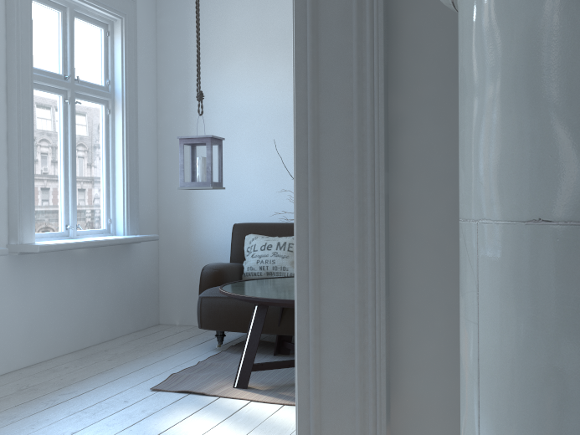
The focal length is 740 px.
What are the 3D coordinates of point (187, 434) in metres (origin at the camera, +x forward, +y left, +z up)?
(3.12, 0.44, -0.92)

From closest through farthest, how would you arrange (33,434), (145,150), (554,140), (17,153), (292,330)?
(554,140)
(33,434)
(17,153)
(292,330)
(145,150)

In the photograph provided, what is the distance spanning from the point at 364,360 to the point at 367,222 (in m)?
0.26

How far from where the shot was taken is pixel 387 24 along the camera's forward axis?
1395 millimetres

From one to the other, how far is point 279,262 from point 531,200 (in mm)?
4346

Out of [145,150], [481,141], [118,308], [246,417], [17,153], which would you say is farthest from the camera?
[145,150]

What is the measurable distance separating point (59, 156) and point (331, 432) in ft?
12.8

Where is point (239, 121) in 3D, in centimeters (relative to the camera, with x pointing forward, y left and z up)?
(578, 39, 75)

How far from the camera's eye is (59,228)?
486 centimetres

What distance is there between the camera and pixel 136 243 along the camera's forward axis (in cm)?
567

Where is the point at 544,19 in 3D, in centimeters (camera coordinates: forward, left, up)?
(83, -28, 22)

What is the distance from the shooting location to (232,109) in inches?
228

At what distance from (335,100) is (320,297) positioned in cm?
37

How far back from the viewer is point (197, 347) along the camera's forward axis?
5031mm

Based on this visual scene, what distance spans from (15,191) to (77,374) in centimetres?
112

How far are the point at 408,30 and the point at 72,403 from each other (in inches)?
112

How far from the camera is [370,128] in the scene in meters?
1.38

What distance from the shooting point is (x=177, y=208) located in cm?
596

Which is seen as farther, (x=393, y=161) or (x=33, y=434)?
(x=33, y=434)

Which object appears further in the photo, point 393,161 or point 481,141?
point 393,161

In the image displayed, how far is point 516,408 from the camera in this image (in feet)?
2.87

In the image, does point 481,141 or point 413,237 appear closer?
point 481,141

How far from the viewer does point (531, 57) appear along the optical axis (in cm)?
84
